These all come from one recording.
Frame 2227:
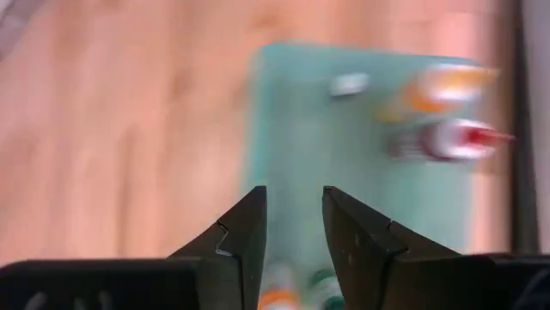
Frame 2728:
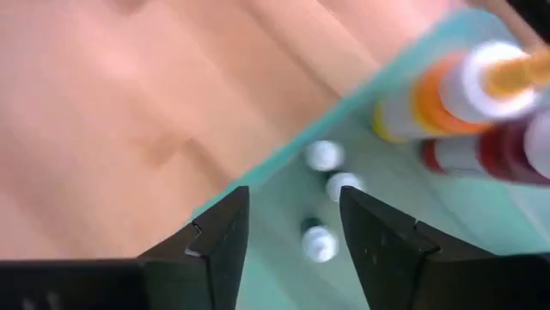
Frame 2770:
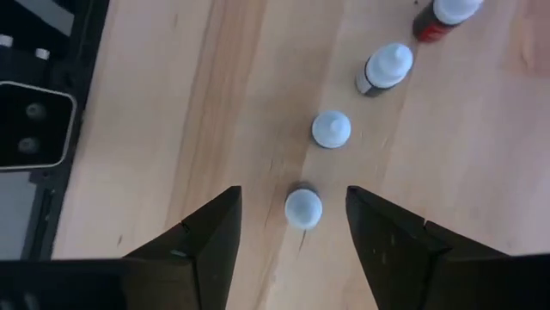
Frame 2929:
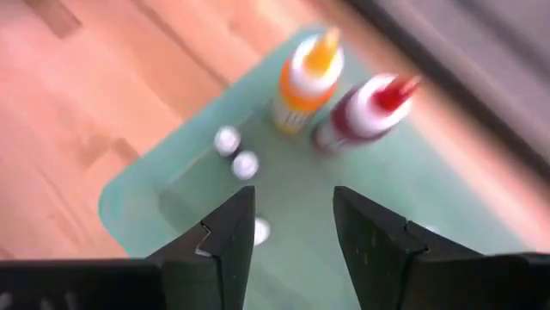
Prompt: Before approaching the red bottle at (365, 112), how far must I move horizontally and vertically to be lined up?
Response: Right 3.8 cm, up 2.4 cm.

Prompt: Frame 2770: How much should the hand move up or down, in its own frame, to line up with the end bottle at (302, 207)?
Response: Down 1.0 cm.

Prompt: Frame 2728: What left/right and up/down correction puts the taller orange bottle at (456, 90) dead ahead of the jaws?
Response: Right 6.0 cm, up 4.1 cm.

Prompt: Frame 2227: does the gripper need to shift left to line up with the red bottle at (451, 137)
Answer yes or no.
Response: No.

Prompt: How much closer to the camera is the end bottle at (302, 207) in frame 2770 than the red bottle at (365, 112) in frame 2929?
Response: 2.6 cm.

